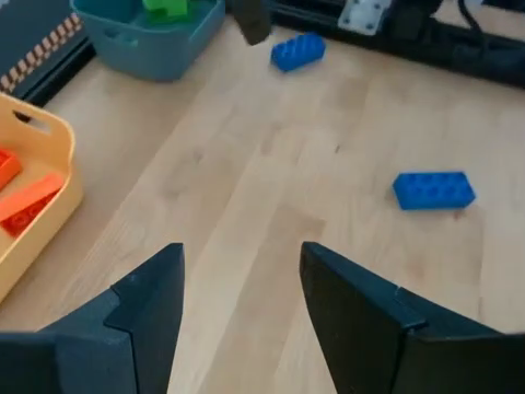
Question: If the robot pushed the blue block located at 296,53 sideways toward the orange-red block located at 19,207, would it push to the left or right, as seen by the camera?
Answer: Left.

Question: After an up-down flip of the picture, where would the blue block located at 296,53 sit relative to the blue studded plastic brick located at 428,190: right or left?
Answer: Left.

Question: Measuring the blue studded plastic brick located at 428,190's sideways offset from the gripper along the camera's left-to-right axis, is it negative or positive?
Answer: Positive.

